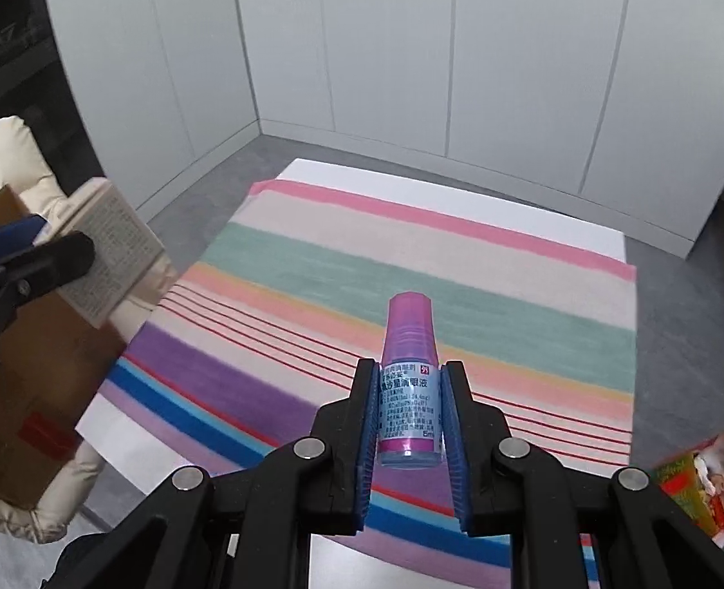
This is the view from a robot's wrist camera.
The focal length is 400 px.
Let me check the distance from point [658, 445] to point [483, 385].
a. 68.8 cm
b. 101.9 cm
a. 68.8 cm
Can you tell how far point [489, 253] is from the camera?
a. 47.2 cm
b. 29.2 cm
c. 76.3 cm
a. 47.2 cm
Point [482, 268] vs point [124, 205]: how much deeper into the scene is the first?
a. 149.2 cm
b. 68.2 cm
c. 31.1 cm
d. 326.8 cm
c. 31.1 cm
Quick sanity check: point [572, 214] more than 70 cm out from the camera?
a. No
b. Yes
b. Yes
How far away does point [658, 445] sit from the point where this was shot?
a. 137.2 cm
b. 67.4 cm
c. 569.8 cm
d. 279.6 cm
b. 67.4 cm
Say the depth of point [483, 385].
a. 17.5 cm
b. 75.5 cm
c. 36.4 cm
d. 156.9 cm
c. 36.4 cm
Can you estimate how far point [572, 214] is from point [124, 205]?
a. 46.6 cm
b. 130.3 cm
c. 77.9 cm
b. 130.3 cm
